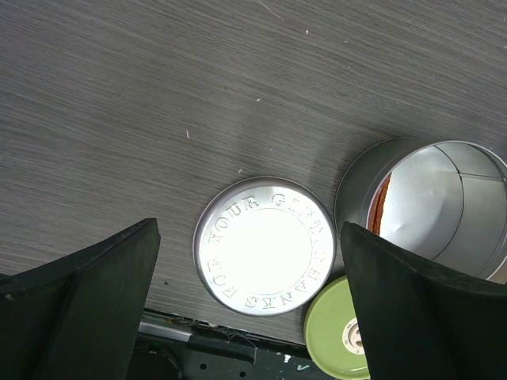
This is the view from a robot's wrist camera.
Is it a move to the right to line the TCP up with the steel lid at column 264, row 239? Yes.
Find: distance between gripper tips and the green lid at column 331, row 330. 0.212 m.
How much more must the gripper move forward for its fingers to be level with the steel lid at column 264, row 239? 0.061 m.
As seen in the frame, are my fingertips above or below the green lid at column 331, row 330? Above.
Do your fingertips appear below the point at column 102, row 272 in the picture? No.
